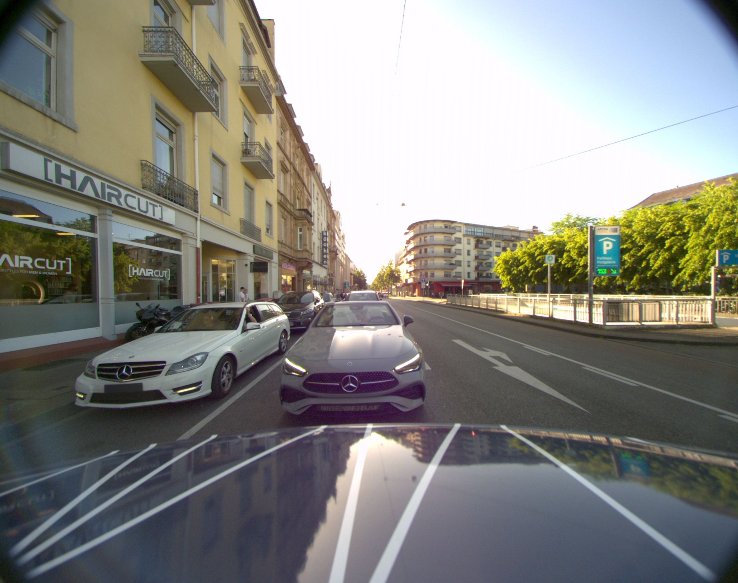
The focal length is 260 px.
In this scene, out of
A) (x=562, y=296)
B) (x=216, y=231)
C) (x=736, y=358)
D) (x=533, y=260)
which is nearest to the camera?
(x=736, y=358)

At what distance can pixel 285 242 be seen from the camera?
2125 cm

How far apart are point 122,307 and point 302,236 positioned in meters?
17.6

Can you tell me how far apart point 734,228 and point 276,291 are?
25233 millimetres

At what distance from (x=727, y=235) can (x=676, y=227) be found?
308 centimetres

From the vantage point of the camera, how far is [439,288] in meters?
61.4

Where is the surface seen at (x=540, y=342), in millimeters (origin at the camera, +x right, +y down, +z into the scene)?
(5458, 1552, 8323)

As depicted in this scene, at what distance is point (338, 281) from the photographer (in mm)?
57547

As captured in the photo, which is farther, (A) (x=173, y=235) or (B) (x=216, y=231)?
(B) (x=216, y=231)

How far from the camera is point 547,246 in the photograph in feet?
89.6

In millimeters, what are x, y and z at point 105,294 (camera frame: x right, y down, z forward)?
(-6790, 7, 6637)

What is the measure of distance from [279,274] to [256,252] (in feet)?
13.1

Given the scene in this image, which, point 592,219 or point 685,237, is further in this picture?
point 592,219

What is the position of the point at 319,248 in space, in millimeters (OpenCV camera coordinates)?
(-6992, -6293, 35621)

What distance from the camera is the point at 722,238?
1376 centimetres

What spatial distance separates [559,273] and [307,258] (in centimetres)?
2537

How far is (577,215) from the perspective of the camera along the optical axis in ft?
145

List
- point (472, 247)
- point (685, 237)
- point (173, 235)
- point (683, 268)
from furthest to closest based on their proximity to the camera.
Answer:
point (472, 247)
point (683, 268)
point (685, 237)
point (173, 235)

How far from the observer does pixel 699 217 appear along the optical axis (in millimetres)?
15307

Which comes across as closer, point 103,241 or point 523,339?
point 103,241

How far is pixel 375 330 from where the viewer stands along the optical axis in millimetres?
5374

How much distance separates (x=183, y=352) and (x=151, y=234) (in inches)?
265

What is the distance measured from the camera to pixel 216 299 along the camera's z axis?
1522cm
